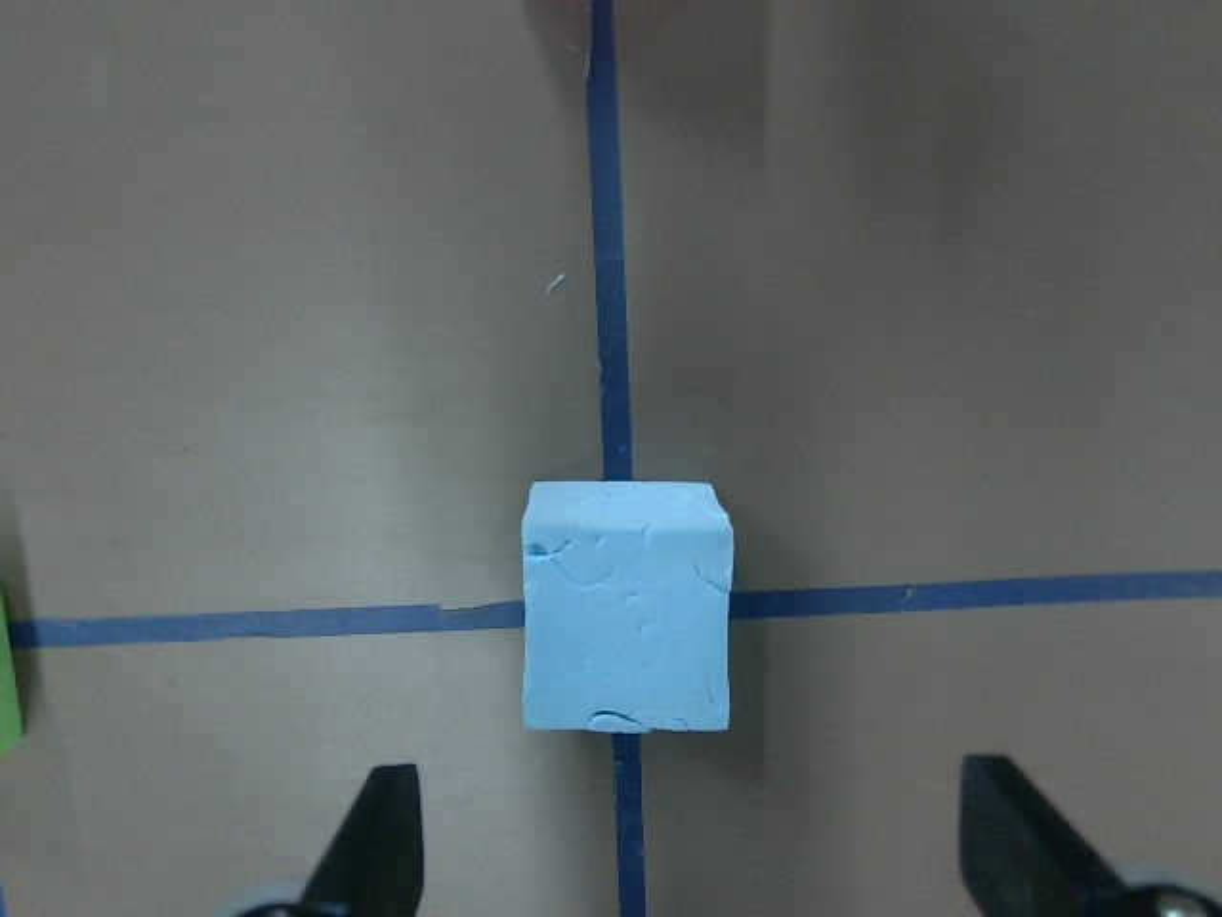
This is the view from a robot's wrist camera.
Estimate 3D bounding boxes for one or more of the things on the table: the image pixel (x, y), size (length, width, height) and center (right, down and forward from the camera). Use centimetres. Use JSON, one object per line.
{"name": "light blue foam block", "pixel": [627, 583], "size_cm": [6.3, 5.8, 6.1], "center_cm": [0.5, 4.1, 27.8]}

